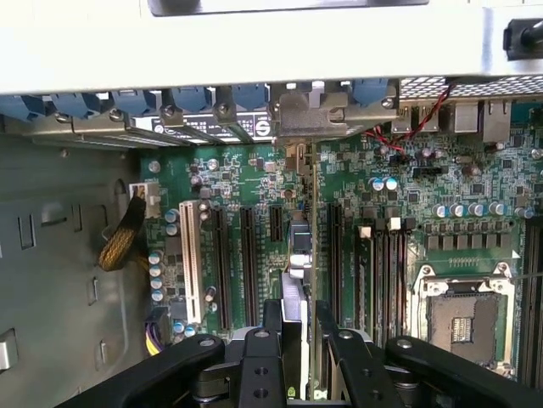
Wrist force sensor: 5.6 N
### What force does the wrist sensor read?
The wrist force sensor reads 5.6 N.

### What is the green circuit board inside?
An open metal case

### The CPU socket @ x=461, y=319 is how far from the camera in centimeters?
Approx. 24.5 cm

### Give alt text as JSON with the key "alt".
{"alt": "A black robot gripper reaching over a green circuit board inside an open metal computer case"}

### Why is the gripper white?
The gripper isn't white; it's black.

